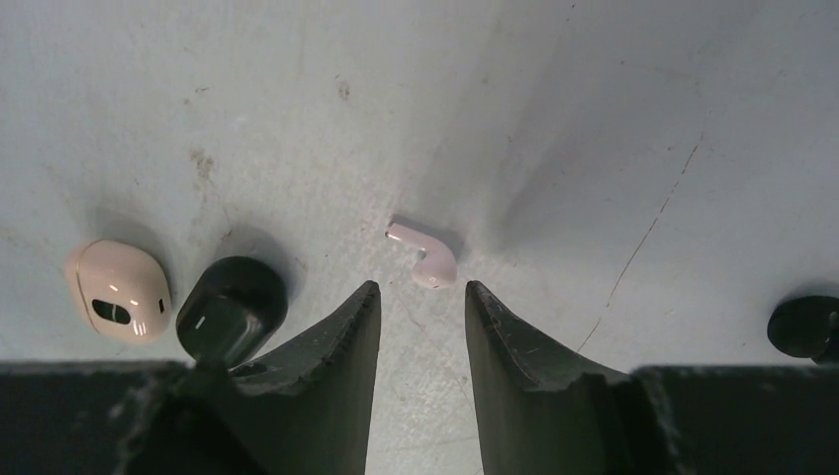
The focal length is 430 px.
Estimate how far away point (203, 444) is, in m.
0.039
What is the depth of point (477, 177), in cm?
14.5
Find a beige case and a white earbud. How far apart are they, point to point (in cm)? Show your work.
Beige case: at (115, 276), depth ≈ 18.5 cm
White earbud: at (435, 269), depth ≈ 16.6 cm
Gap across the image ≈ 14.0 cm
Depth gap = 18.5 − 16.6 = 1.9 cm
Straight-line distance = √(gap across the image² + depth gap²) = √(14.0² + 1.9²) = 14.1 cm
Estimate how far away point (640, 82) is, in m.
0.120
